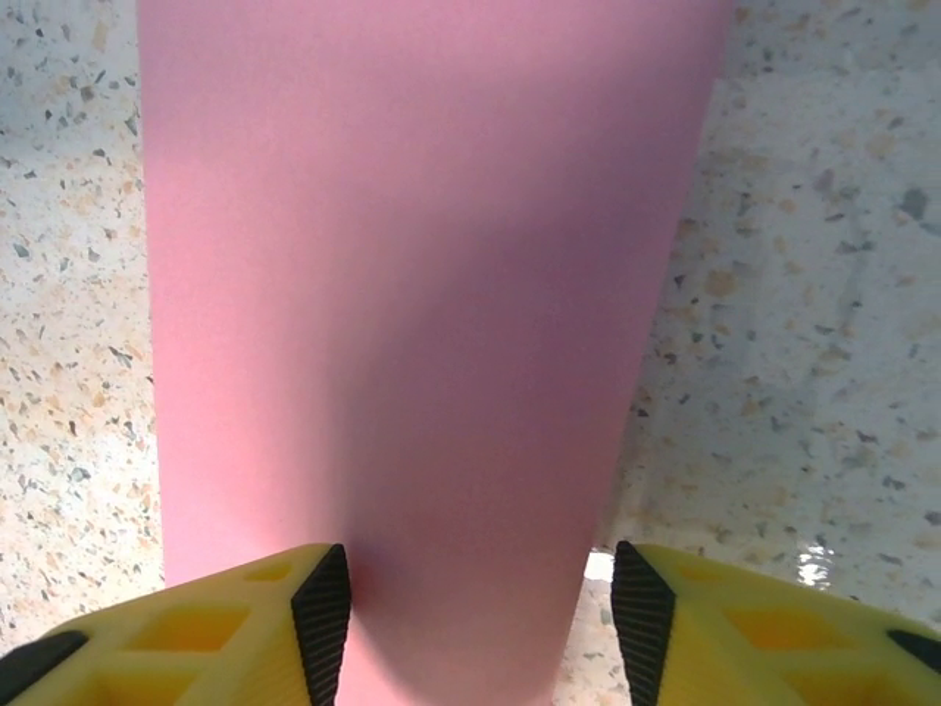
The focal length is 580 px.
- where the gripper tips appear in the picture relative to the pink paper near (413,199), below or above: below
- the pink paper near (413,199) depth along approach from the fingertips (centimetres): 3.4
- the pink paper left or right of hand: left
